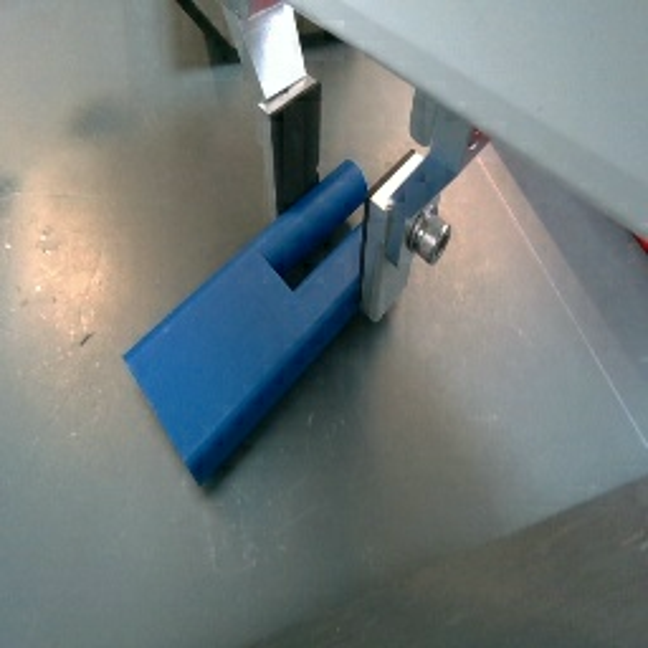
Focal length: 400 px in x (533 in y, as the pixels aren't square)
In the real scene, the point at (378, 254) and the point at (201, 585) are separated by 9.0 cm, point to point.
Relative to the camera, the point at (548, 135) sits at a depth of 6.2 cm.
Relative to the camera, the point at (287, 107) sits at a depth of 13.6 cm.
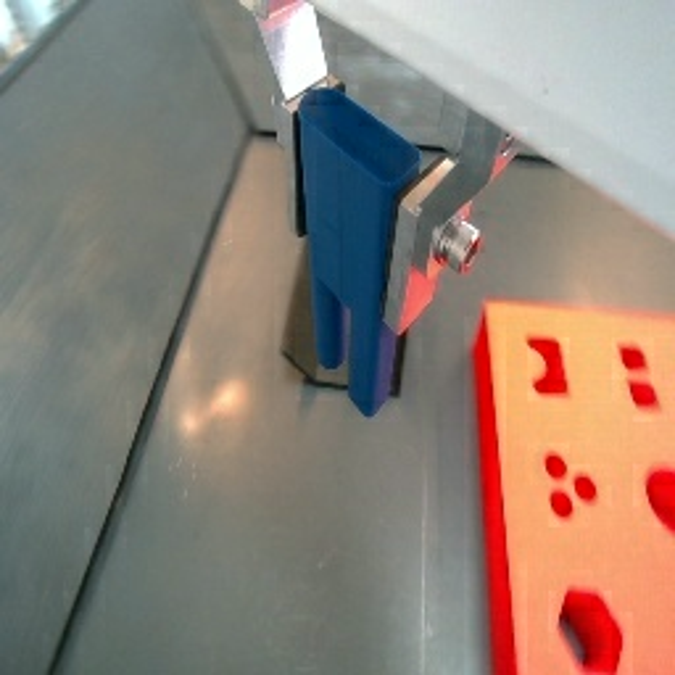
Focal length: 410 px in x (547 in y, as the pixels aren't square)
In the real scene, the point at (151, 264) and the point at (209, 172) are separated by 13.5 cm, point to point.
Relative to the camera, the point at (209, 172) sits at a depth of 50.0 cm.
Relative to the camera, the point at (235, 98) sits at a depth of 56.8 cm.
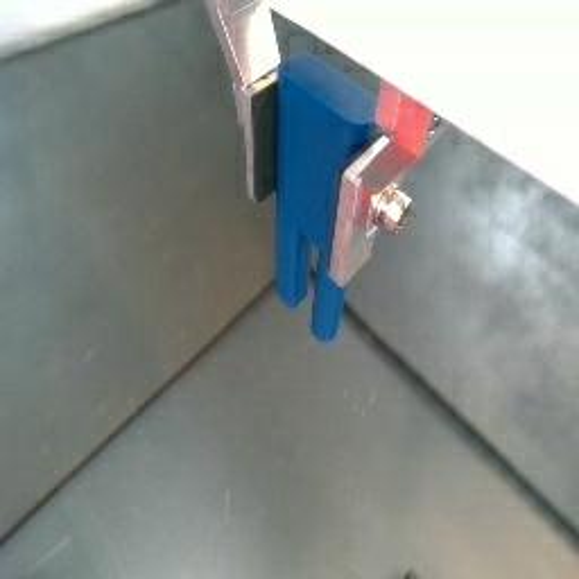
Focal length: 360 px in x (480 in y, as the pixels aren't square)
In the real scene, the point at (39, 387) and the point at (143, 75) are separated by 19.5 cm, point to point.
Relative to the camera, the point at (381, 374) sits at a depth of 33.1 cm.
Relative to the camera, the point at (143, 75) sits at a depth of 28.3 cm.
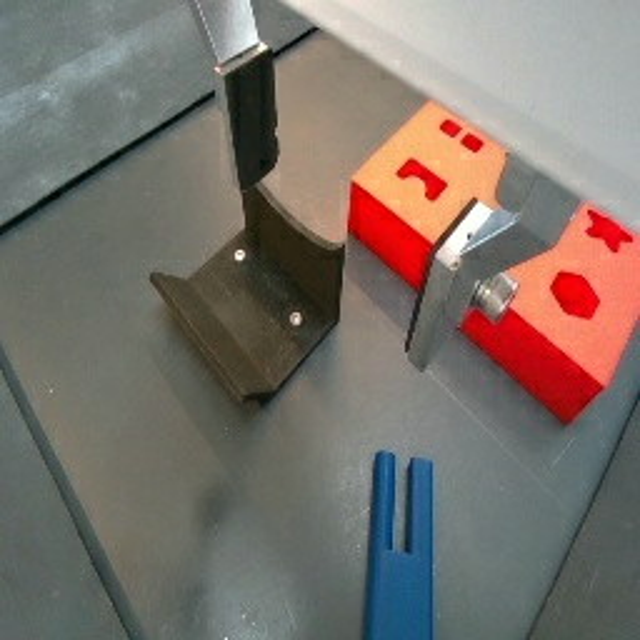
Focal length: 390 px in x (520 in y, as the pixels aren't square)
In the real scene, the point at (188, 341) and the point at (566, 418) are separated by 30.8 cm, point to point.
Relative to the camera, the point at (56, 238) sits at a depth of 38.4 cm.
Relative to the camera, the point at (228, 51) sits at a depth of 13.1 cm.
